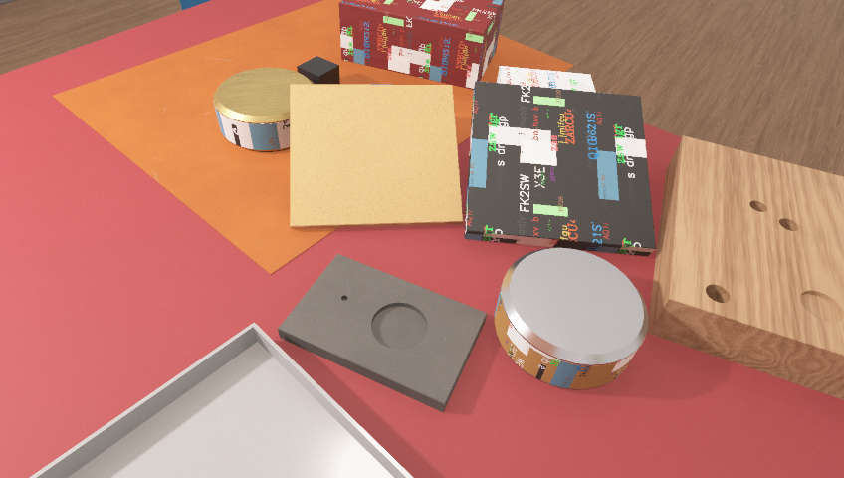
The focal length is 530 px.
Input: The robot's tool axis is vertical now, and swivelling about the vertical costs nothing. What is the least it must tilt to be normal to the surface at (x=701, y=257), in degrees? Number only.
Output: 0
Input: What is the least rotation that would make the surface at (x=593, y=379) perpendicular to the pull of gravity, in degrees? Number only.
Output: 90
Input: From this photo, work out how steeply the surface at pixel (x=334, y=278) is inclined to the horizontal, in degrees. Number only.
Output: 0
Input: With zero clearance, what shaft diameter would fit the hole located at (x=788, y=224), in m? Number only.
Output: 0.013
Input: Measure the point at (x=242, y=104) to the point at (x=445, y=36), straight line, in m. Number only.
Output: 0.201
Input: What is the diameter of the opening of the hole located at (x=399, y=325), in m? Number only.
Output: 0.034
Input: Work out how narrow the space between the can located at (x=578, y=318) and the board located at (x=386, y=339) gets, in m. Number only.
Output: 0.005
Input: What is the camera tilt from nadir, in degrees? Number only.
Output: 44
